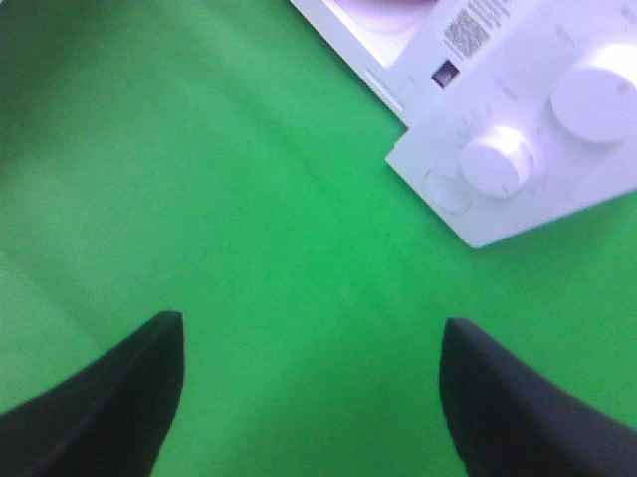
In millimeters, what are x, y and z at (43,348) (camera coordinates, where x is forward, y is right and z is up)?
(296, -162, -76)

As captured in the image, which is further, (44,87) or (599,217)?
(599,217)

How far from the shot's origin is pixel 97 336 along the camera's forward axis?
0.991 feet

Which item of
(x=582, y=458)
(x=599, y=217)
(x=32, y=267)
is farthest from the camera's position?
(x=599, y=217)

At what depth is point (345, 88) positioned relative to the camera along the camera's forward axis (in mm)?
379

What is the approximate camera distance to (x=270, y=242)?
33.6 centimetres

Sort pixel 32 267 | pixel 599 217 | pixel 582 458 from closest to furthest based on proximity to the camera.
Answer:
pixel 582 458, pixel 32 267, pixel 599 217

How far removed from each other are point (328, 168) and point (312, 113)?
0.144 ft

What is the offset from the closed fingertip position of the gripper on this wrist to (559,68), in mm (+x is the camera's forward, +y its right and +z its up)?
(99, 105, 98)

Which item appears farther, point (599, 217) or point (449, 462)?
point (599, 217)

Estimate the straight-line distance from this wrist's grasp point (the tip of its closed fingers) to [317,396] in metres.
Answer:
0.214

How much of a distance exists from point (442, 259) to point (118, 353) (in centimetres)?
29.8

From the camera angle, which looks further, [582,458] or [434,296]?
[434,296]

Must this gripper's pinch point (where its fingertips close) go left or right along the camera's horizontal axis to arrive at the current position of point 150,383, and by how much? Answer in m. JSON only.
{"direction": "left", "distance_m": 0.030}

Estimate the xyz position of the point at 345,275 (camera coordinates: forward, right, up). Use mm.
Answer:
(341, 18, -38)

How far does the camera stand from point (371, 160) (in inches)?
14.48

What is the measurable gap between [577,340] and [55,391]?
37.5 centimetres

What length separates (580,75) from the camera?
0.202 meters

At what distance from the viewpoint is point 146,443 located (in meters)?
0.092

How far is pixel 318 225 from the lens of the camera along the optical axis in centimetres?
34.6

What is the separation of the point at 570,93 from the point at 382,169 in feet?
0.552

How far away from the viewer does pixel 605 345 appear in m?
0.371

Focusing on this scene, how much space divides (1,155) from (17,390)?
14.3 cm

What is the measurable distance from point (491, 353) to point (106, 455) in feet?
0.243

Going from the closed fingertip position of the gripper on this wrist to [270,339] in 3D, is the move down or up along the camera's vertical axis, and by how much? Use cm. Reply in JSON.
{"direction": "down", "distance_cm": 4.6}

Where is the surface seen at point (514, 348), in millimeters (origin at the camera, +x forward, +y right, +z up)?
(354, 138, -91)

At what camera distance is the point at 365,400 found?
0.324 metres
